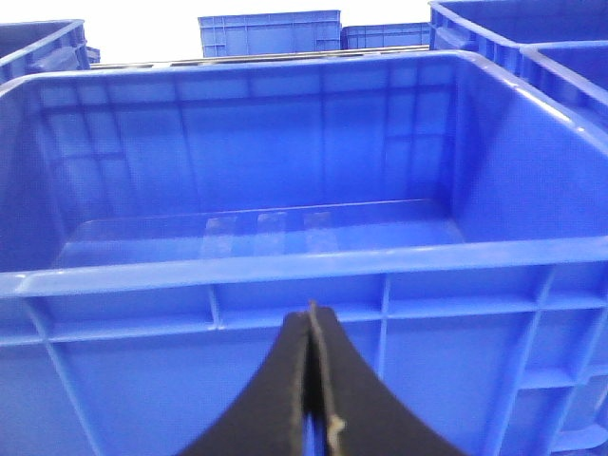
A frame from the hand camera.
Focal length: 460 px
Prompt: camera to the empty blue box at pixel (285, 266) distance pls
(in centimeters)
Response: 16.7cm

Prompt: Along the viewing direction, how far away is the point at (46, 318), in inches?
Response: 6.9in

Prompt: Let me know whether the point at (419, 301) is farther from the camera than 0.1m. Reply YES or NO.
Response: YES

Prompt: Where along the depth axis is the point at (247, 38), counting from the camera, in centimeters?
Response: 103.8cm

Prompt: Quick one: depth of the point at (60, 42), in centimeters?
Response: 57.1cm

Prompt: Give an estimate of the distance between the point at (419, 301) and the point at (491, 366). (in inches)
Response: 2.1in

